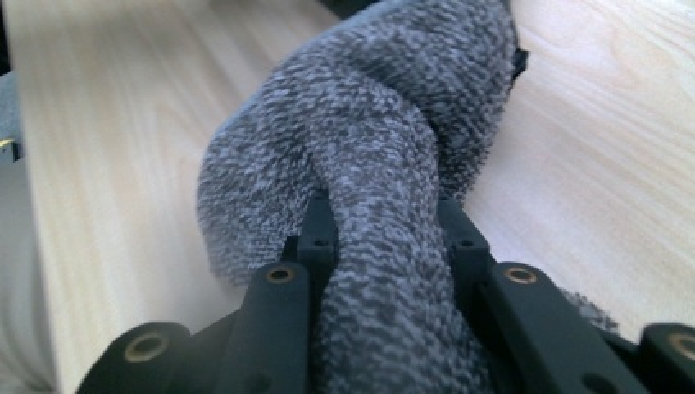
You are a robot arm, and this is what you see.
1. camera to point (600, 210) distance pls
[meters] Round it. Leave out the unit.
0.12
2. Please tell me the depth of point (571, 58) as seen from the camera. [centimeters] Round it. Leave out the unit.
15
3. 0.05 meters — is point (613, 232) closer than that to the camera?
Nope.
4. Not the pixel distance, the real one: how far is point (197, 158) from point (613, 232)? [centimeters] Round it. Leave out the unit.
16
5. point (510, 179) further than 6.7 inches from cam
Nope.
